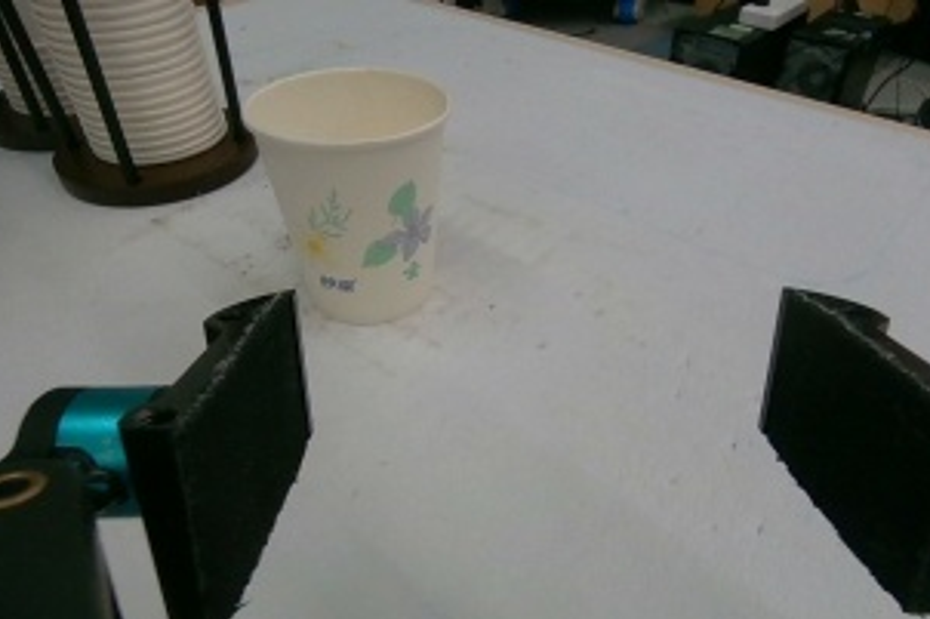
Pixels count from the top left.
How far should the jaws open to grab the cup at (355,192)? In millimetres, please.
59
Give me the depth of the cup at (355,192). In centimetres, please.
22.9
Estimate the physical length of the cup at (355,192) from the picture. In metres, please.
0.099
